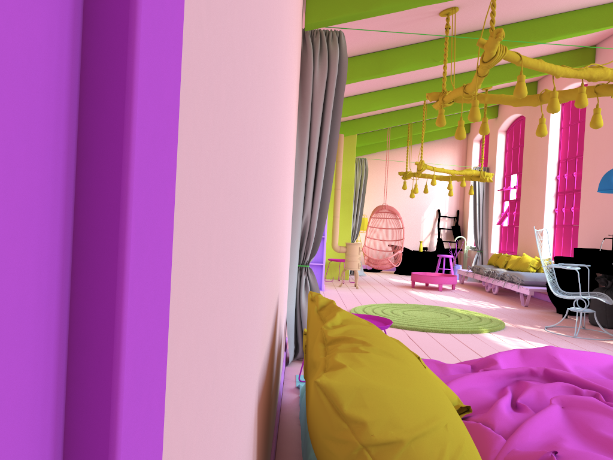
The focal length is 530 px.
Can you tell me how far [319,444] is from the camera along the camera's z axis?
4.28 feet

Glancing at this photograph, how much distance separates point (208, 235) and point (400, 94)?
8.20 metres

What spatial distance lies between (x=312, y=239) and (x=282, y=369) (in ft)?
3.99

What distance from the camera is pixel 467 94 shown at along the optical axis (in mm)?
4783

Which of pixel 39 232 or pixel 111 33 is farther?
pixel 111 33

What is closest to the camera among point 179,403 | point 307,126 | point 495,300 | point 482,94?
point 179,403

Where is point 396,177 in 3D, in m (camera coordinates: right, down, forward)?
(2.45, -1.59, 14.46)

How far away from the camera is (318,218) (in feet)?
14.9

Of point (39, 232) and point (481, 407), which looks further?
point (481, 407)

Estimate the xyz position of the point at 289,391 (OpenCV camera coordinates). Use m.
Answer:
(-0.11, 1.02, 3.49)

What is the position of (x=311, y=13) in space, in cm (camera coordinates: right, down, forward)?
(4, -173, 414)

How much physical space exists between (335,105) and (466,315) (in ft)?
12.0

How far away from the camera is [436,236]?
14.5m

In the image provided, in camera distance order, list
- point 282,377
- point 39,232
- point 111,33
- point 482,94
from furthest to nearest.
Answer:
point 482,94 → point 282,377 → point 111,33 → point 39,232

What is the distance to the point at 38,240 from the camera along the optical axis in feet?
0.61

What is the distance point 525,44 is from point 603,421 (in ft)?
17.4

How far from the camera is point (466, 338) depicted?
18.4ft

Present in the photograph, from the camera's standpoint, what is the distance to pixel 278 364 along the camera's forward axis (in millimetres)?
2605

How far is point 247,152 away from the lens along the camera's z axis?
705 millimetres

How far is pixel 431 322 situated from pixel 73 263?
619cm

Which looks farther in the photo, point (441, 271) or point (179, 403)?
point (441, 271)

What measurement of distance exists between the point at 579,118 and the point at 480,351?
19.4 feet

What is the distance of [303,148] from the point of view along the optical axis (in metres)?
4.42
